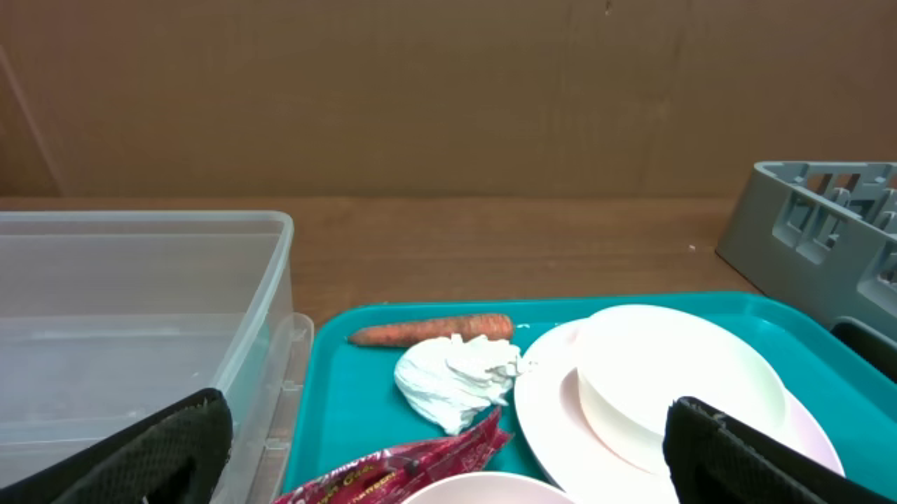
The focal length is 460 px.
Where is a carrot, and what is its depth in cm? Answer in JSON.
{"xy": [397, 335], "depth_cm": 35.0}
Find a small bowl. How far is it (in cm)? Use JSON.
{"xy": [494, 482], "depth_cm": 21.2}
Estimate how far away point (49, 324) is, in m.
0.356
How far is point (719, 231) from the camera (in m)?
0.557
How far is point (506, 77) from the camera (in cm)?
54.7
